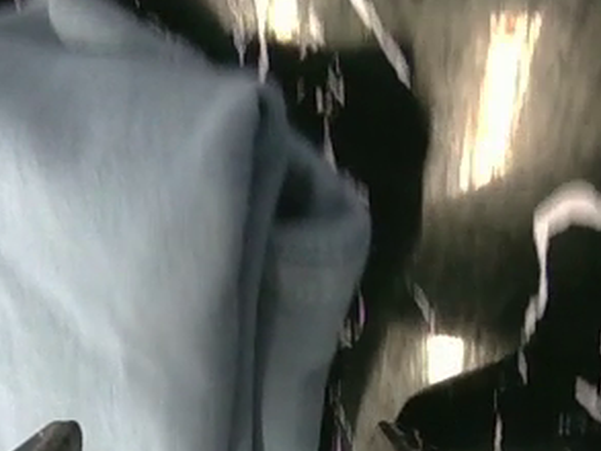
Depth to the surface at (x=68, y=285), please. Round it. Answer in a sentence.
The distance from the camera to the surface at (x=68, y=285) is 15 cm.

The surface at (x=245, y=419) from the surface at (x=68, y=285), distance? Round it. Answer in a sentence.
The straight-line distance between the surface at (x=245, y=419) and the surface at (x=68, y=285) is 4 cm.

Looking at this photo, what's the depth of the surface at (x=15, y=107)? Round it. Answer in a sentence.
Seen from the camera, the surface at (x=15, y=107) lies at a depth of 14 cm.

Which is the more distant of the surface at (x=74, y=185) and the surface at (x=119, y=427)? Answer in a sentence.
Depth comparison of the surface at (x=74, y=185) and the surface at (x=119, y=427): the farther is the surface at (x=119, y=427).

Guess how far the surface at (x=134, y=203) is from the lens. Round it. Answer in a sentence.
From where the picture was taken, the surface at (x=134, y=203) is about 13 cm away.

So how far away from us is the surface at (x=528, y=378) in this picture? Round it. Answer in a sentence.
The camera sees the surface at (x=528, y=378) at a depth of 13 cm.

Quick check: how far is the surface at (x=134, y=203) from the surface at (x=119, y=427)? Round it. Answer in a sentence.
In the real scene, the surface at (x=134, y=203) and the surface at (x=119, y=427) are separated by 5 cm, point to point.

